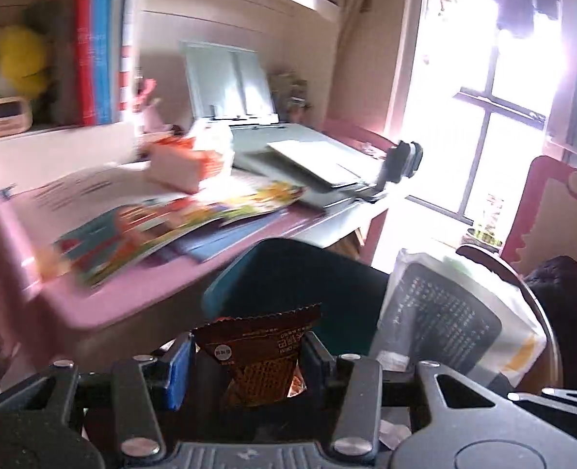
Query: How far does the point at 262,80 lie from the point of view of this shot? A rough figure will do. Don't use digits.
Result: one hundred one centimetres
Query: Which is nearer to us in this shot, the point at 305,124 or the point at 163,1?
Result: the point at 163,1
Query: How far does the point at 161,184 lie from the point of view of this shot? A rough figure will do. Don't use digits.
Result: fifty centimetres
Query: What's the 3D distance the point at 478,354 to the point at 342,83? A rough figure will do. Don't use digits.
Result: one hundred twenty-nine centimetres
Query: From where this photo was taken, how far away is the point at 342,83? A rough figure will do. Don't use digits.
Result: one hundred twenty-seven centimetres
Query: Please tell me the depth of the point at 81,40 as seen from the camera. A rough figure will do. Don't use digits.
Result: forty-seven centimetres
